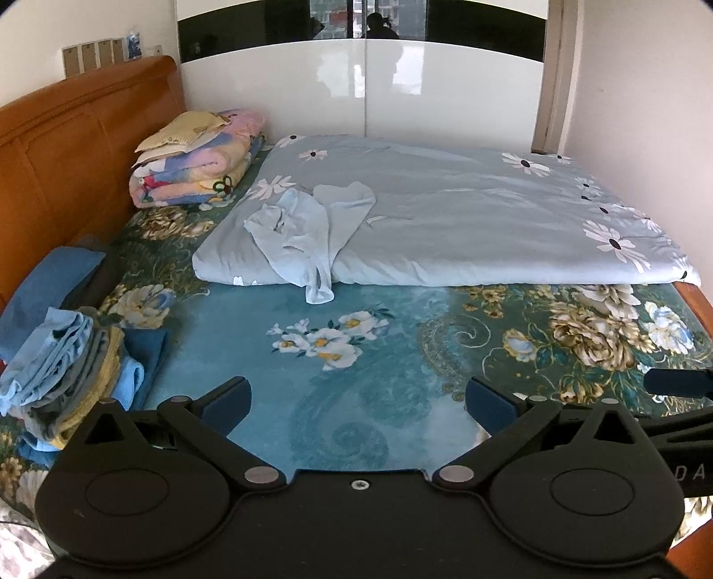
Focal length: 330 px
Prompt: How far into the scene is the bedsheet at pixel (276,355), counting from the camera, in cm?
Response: approximately 60.4 centimetres

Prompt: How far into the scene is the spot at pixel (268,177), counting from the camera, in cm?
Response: approximately 114.8 centimetres

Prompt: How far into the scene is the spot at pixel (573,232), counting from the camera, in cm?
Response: approximately 82.7 centimetres

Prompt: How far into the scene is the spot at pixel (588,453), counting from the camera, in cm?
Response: approximately 5.8 centimetres

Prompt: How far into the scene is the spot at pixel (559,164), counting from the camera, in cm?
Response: approximately 134.4 centimetres

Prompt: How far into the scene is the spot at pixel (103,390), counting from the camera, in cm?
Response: approximately 43.0 centimetres

